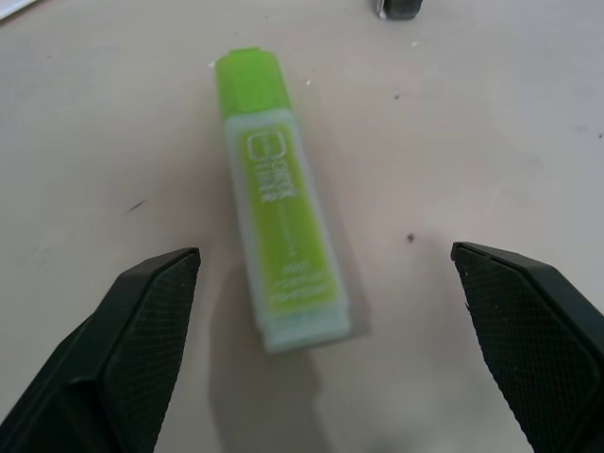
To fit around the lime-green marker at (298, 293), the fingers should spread 0.9 inches.
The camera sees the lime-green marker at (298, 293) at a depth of 3.6 inches.
